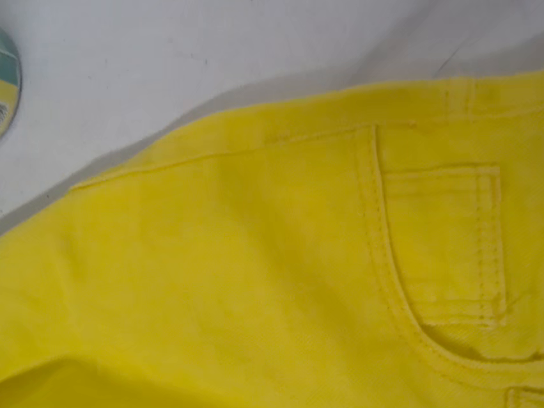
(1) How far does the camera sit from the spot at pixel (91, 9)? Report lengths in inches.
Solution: Approximately 9.4 inches.
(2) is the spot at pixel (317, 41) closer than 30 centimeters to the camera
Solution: yes
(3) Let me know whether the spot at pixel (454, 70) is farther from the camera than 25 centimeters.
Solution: no
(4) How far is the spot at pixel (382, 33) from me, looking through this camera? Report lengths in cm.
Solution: Close to 19.9 centimeters.
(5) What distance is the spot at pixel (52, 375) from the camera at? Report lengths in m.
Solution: About 0.223 meters from the camera.
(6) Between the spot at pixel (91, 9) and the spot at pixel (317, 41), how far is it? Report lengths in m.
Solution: Approximately 0.132 meters.
